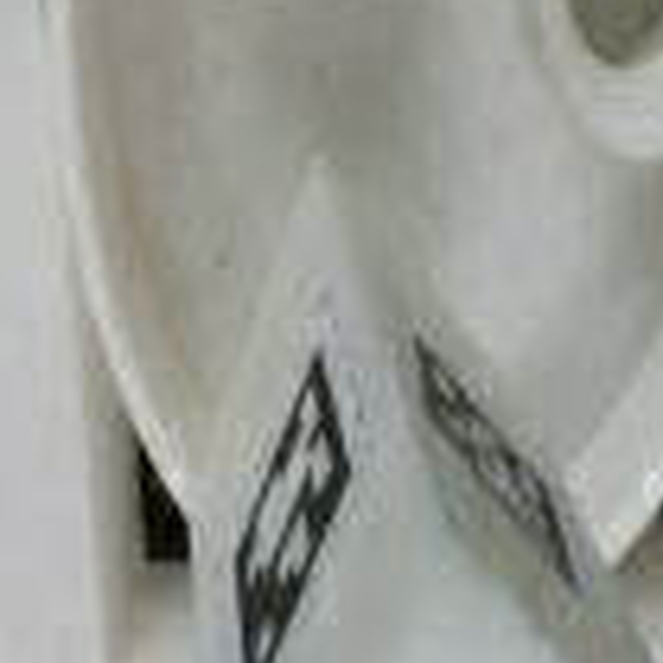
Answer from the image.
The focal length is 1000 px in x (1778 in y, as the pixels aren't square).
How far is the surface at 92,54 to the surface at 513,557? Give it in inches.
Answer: 3.4
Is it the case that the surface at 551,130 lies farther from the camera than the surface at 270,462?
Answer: Yes
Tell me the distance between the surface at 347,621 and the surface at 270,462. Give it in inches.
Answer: 1.3
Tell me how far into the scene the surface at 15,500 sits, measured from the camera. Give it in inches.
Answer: 6.0
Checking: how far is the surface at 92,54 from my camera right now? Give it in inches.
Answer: 6.0
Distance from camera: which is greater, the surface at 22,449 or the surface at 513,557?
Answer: surface at 22,449
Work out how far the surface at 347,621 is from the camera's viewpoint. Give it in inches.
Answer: 3.8
